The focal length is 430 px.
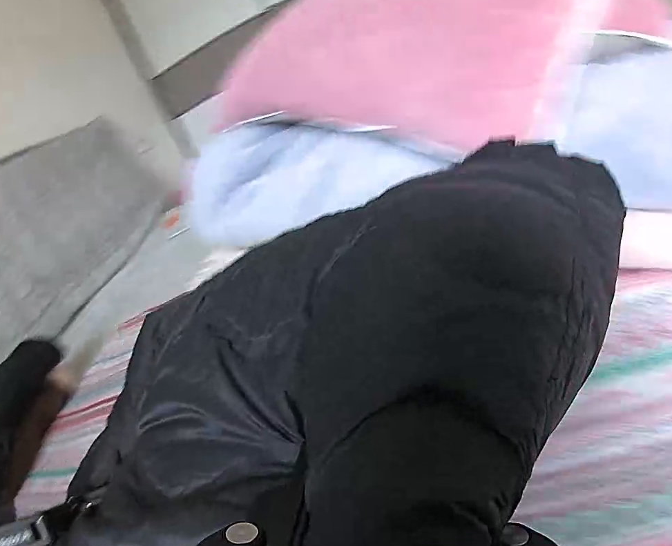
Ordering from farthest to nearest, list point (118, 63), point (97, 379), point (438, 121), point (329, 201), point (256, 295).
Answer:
point (118, 63)
point (97, 379)
point (329, 201)
point (438, 121)
point (256, 295)

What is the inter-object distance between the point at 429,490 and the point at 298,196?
1.767 ft

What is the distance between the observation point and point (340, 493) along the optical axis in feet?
0.262

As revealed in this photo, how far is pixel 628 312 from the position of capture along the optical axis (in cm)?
32.8

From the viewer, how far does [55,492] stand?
1.684ft

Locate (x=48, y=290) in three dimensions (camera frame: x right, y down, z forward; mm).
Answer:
(-893, 18, 1123)

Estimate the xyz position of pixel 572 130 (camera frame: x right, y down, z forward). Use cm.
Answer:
(19.3, -12.7, 31.0)

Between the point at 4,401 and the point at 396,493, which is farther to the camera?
the point at 4,401

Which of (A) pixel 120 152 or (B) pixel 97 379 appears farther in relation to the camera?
(A) pixel 120 152

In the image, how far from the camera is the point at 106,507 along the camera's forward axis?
21.4 centimetres

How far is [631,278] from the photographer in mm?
343

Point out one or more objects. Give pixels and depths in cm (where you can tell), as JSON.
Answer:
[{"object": "pink pillow", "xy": [413, 32], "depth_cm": 40.0}, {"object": "black puffer jacket", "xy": [413, 342]}]

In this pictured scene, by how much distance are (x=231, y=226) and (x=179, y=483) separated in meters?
0.523

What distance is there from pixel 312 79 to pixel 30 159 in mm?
1250

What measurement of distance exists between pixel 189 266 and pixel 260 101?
562 mm

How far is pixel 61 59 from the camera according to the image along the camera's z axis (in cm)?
145.2

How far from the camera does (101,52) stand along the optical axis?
5.576 ft

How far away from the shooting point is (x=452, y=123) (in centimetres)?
38.7
